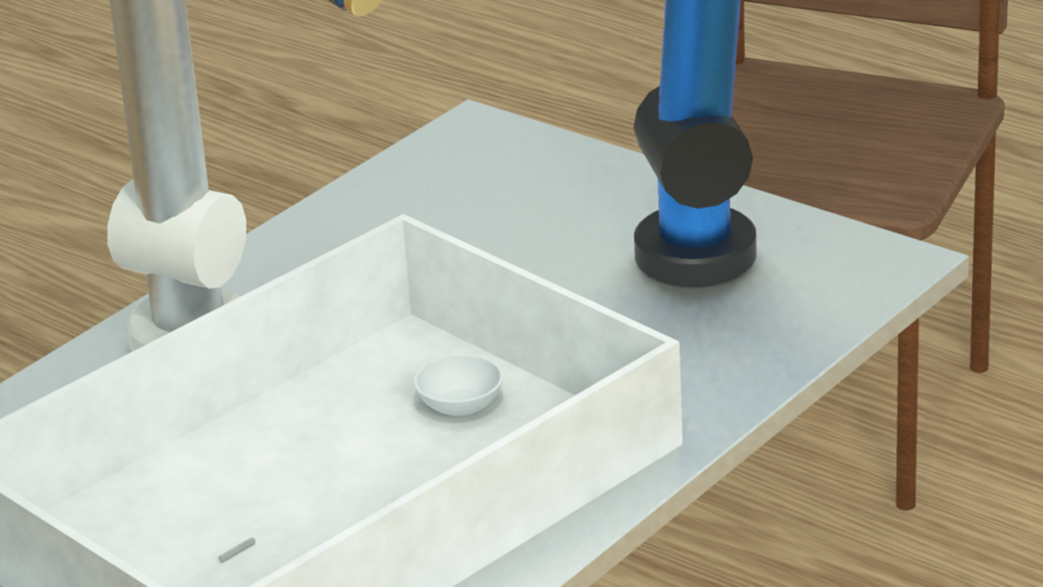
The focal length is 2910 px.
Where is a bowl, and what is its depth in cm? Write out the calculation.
Position in the image: (459, 383)
Opposite edges: (415, 385), (500, 385)
Size in pixels = 500 − 415 = 85 px
Actual size ≈ 8.8 cm
Distance = focal length × actual size / size in pixels = 2910 × 8.8 / 85 = 301.3 cm
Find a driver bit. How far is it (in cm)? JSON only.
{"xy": [236, 549], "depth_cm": 277.3}
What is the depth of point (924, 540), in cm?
400.4
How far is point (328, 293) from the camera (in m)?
3.041
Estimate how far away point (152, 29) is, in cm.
289.5
